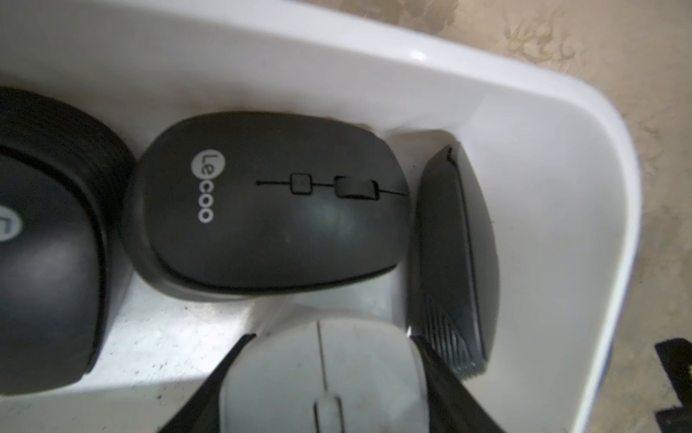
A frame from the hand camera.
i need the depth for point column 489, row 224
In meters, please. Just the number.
0.099
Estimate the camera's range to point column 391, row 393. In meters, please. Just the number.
0.068
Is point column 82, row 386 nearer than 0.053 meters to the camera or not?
no
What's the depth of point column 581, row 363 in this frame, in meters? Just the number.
0.092
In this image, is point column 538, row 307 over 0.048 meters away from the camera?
yes
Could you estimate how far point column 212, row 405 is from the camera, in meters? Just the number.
0.064
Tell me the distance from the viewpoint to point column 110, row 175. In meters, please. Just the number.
0.073
